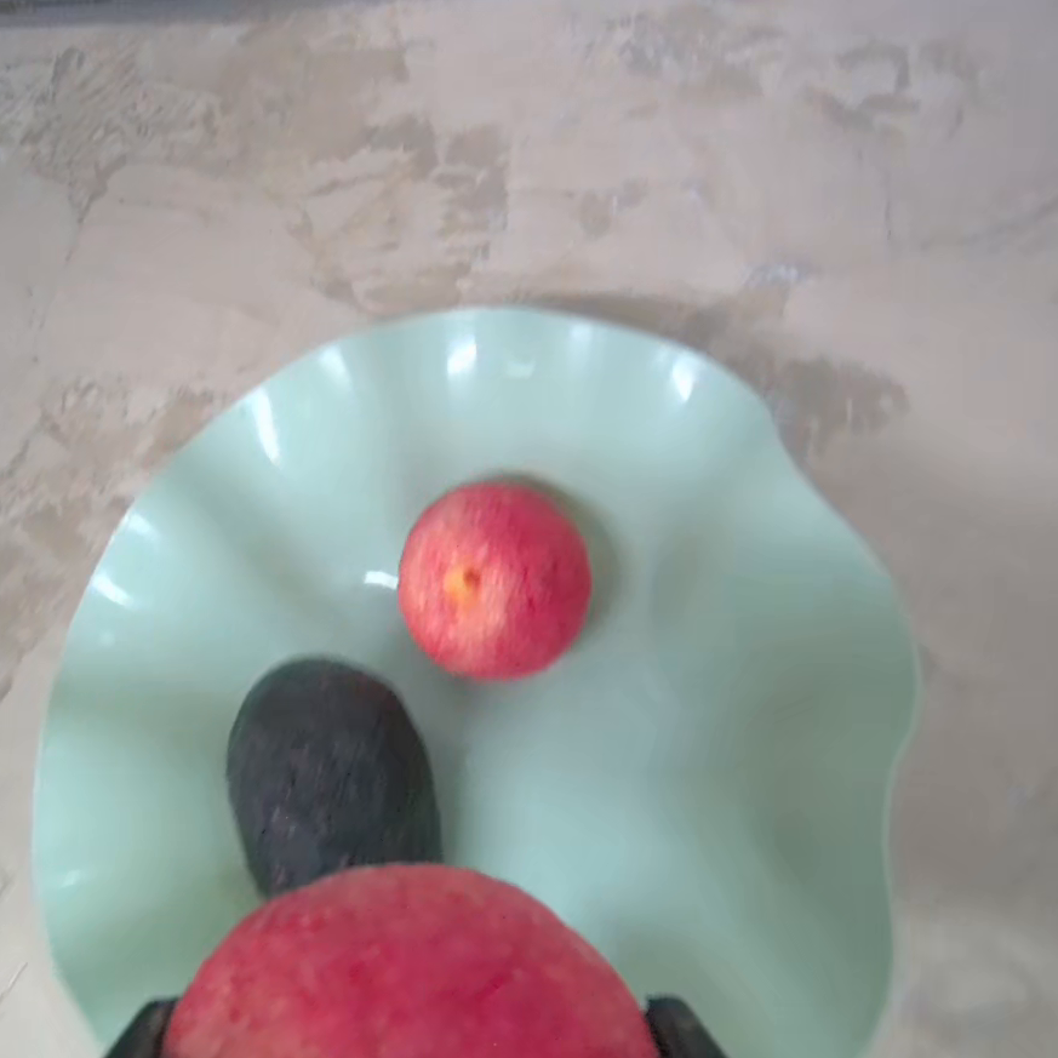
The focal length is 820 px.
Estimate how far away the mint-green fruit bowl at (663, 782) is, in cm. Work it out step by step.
Actual span ≈ 22.6 cm
Opposite edges: (66, 648), (907, 738)
Span in pixels = √((907 - 66)² + (738 - 648)²) = 846 px
Distance = focal length · actual span / span in pixels = 820 · 22.6 / 846 = 21.9 cm
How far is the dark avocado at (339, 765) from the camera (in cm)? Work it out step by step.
Actual span ≈ 5.4 cm
Opposite edges: (229, 788), (424, 748)
Span in pixels = √((424 - 229)² + (788 - 748)²) = 199 px
Distance = focal length · actual span / span in pixels = 820 · 5.4 / 199 = 22.3 cm
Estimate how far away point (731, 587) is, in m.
0.22
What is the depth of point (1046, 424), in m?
0.25
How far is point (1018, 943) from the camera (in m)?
0.20
